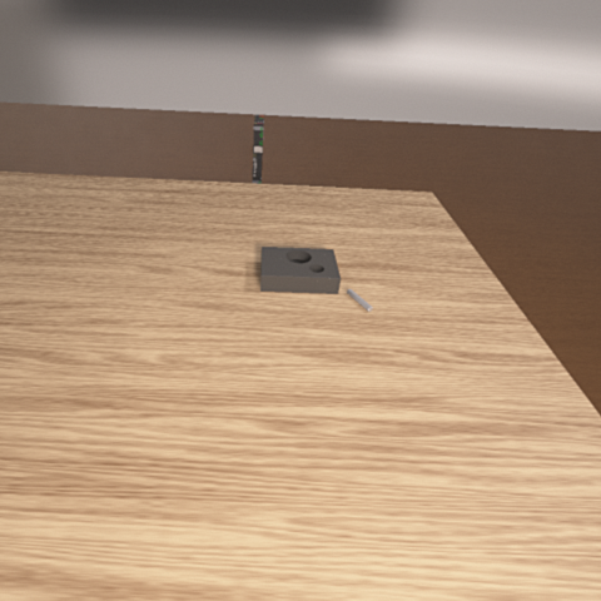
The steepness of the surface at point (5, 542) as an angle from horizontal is 0 degrees.
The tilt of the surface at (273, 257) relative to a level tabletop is 0 degrees.
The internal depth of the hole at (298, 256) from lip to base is 15 mm.
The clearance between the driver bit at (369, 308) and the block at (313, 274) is 10 mm.
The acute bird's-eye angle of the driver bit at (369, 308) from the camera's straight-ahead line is 37 degrees.
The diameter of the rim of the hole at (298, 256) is 36 mm.
